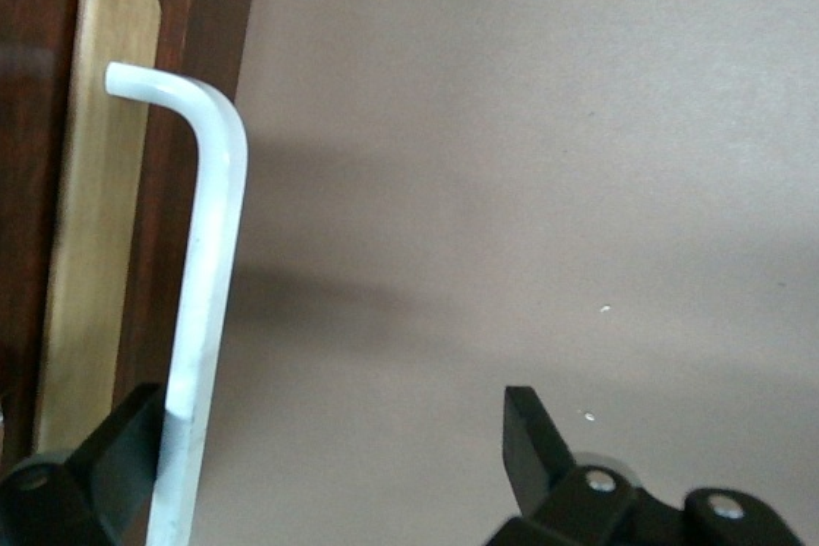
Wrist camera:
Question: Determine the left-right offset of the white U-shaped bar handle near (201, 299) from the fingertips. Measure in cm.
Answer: 2.9 centimetres to the left

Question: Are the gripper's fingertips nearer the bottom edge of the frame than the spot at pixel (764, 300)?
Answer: yes

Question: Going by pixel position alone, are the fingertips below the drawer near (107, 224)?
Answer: yes

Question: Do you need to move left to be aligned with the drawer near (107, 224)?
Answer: yes

